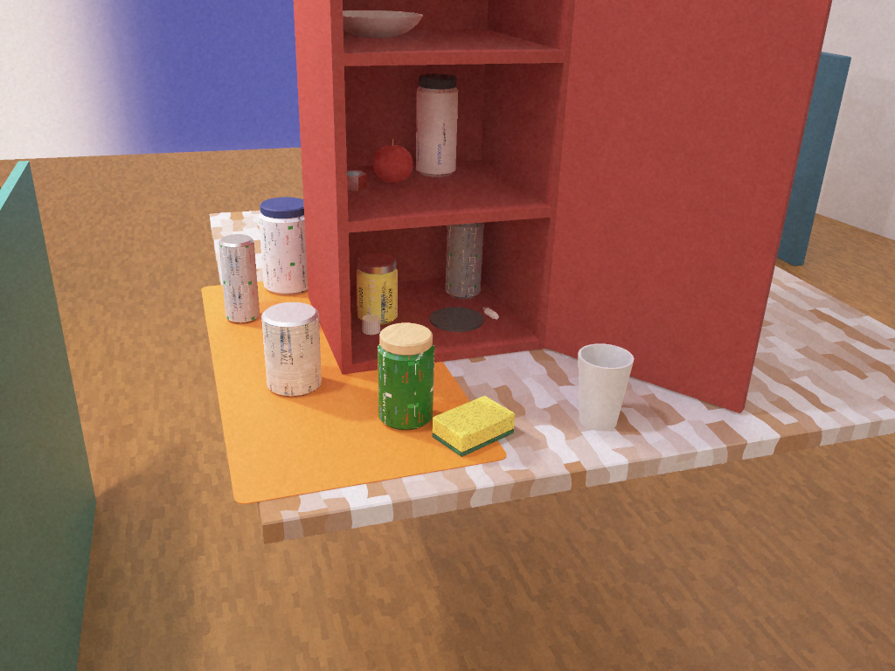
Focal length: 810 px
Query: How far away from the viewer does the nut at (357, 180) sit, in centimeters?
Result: The depth is 118.2 cm.
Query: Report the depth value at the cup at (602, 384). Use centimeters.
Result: I'd say 99.9 cm.
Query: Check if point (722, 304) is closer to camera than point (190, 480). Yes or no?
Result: yes
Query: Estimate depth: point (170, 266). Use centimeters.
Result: It's about 348.5 cm away.
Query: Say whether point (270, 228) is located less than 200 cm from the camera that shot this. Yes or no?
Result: yes
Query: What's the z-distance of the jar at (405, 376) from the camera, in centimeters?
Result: Depth: 98.1 cm.
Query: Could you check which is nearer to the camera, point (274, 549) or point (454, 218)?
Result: Should be point (454, 218).
